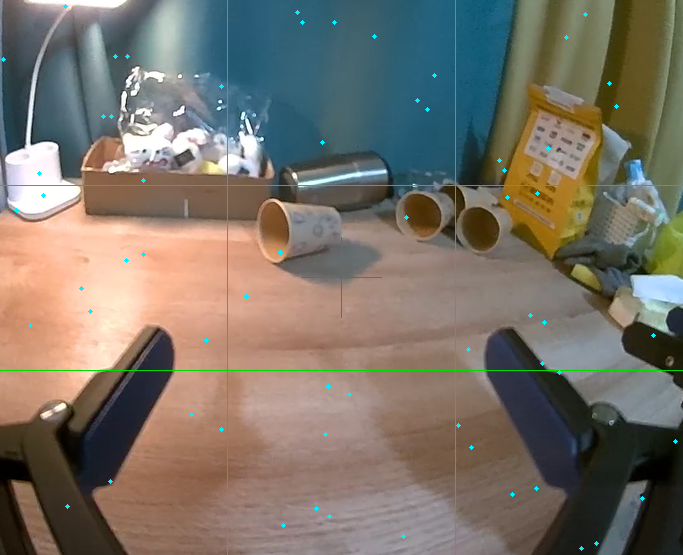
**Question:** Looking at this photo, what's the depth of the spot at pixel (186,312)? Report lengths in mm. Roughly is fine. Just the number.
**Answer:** 337

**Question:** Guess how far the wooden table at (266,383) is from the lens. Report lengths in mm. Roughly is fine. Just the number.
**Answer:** 295

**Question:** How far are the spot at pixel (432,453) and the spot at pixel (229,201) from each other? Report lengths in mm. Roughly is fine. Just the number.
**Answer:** 384

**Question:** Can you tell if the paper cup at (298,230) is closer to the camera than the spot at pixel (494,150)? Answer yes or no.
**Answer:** Yes

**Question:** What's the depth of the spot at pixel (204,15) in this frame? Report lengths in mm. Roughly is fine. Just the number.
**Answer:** 407

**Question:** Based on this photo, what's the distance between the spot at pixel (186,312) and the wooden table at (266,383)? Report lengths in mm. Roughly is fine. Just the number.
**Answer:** 108

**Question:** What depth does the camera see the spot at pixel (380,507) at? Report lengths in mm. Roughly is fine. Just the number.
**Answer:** 224

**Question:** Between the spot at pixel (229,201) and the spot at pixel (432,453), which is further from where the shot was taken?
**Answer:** spot at pixel (229,201)

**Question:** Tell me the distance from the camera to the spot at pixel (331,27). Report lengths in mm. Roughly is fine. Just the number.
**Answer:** 475

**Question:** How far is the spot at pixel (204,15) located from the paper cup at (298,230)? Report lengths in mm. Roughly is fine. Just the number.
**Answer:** 331

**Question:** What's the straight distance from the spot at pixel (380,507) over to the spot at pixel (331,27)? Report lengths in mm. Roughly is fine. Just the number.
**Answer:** 579

